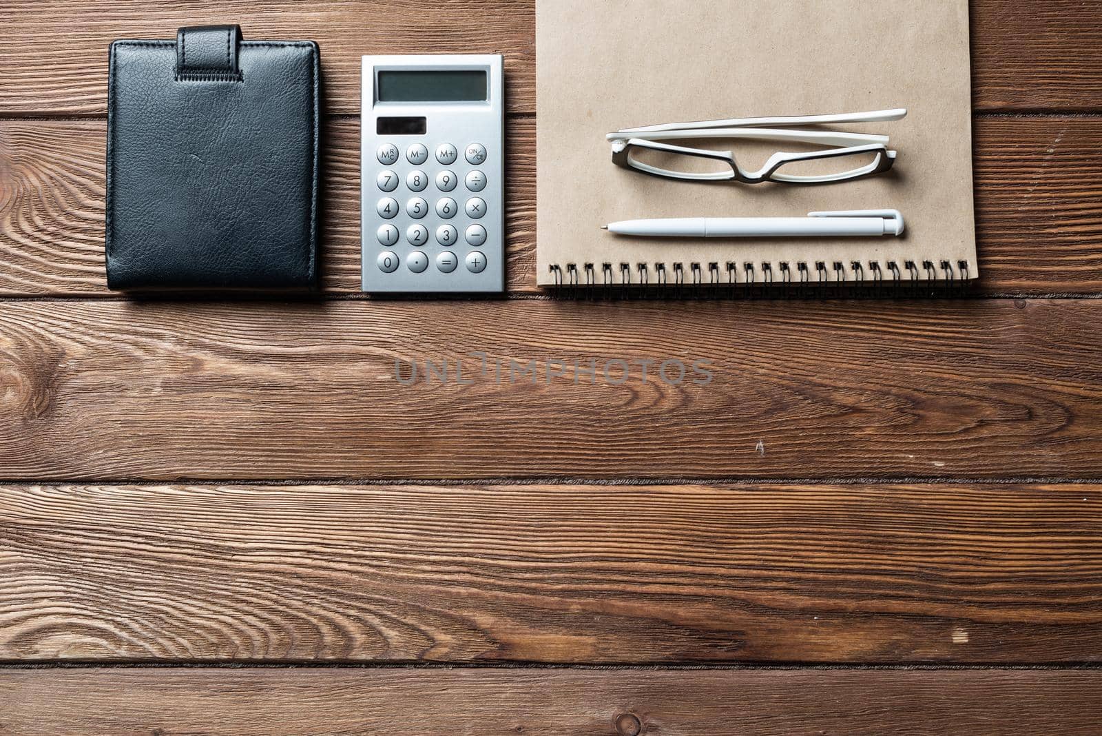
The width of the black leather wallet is 10 cm.
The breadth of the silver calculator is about 7 cm.
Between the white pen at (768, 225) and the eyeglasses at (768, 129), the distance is 5 cm.
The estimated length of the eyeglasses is 13 cm.
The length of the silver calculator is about 11 cm.
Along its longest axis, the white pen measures 14 cm.
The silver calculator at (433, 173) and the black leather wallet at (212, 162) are 10 cm apart.
